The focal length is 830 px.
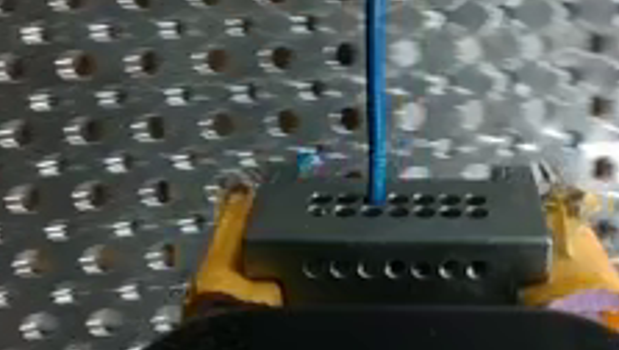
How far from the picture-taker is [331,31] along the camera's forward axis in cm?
25.6

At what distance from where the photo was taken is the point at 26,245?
0.268 metres

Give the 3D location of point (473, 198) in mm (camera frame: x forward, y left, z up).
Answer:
(122, -24, -4)

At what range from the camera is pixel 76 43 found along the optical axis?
0.853 ft

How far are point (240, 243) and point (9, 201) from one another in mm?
163

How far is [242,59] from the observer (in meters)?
0.259

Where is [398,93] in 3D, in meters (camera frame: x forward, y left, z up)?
(0.258, -0.028, 0.026)

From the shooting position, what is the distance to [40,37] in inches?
10.30

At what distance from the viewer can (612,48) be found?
25.4 cm

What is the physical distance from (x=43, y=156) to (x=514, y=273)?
18.7cm

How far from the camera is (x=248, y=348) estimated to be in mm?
84

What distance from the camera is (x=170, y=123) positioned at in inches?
10.30

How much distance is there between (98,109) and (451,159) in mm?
110

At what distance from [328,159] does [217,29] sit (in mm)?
52

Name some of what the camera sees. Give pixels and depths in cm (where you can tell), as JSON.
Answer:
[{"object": "dark grey connector", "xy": [392, 226], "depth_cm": 11.7}, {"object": "perforated table", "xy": [18, 37], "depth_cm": 26.1}, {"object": "blue cable", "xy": [381, 6]}]
